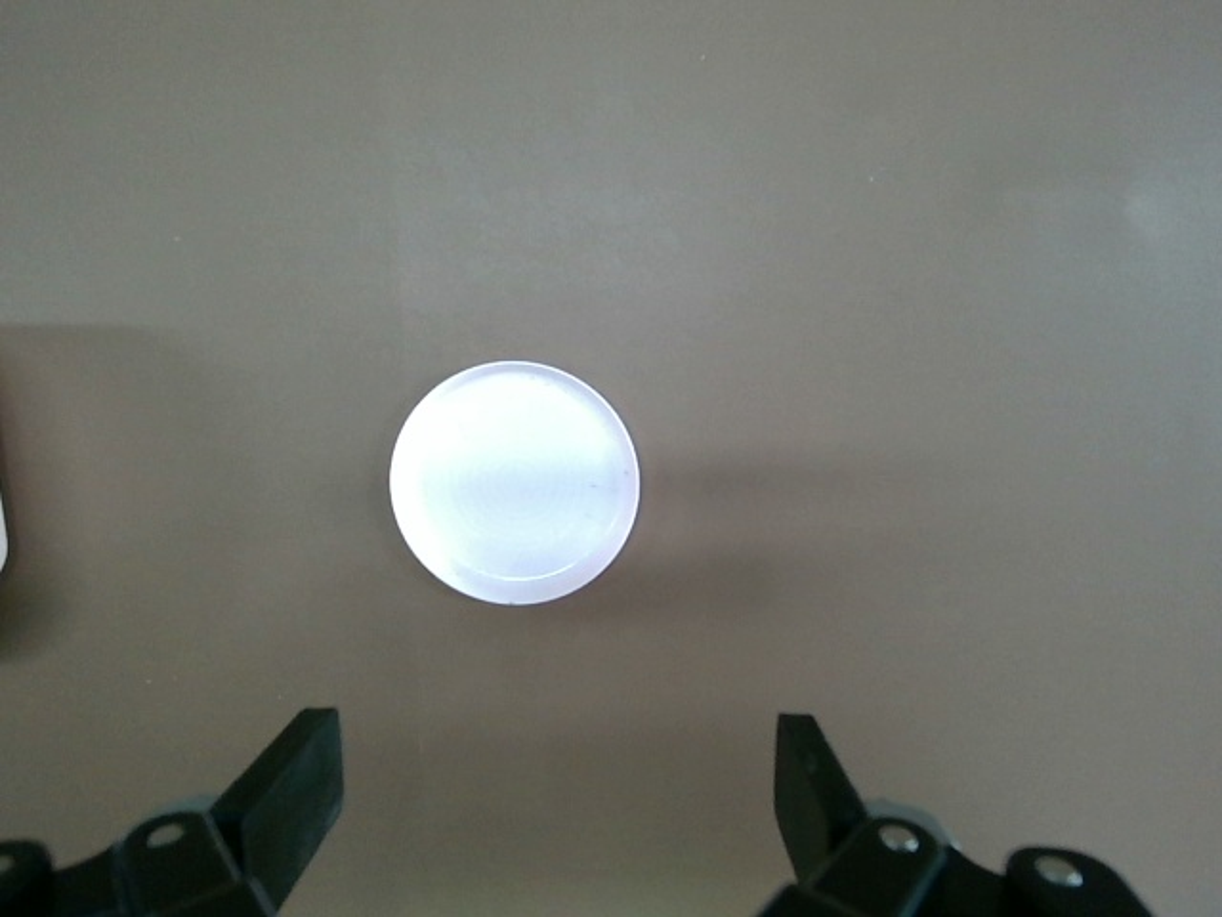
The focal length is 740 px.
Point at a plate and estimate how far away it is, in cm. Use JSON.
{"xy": [516, 472], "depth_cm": 56.5}
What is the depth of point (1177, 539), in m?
0.594
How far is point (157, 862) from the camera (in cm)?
9.9
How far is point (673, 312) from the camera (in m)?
0.552
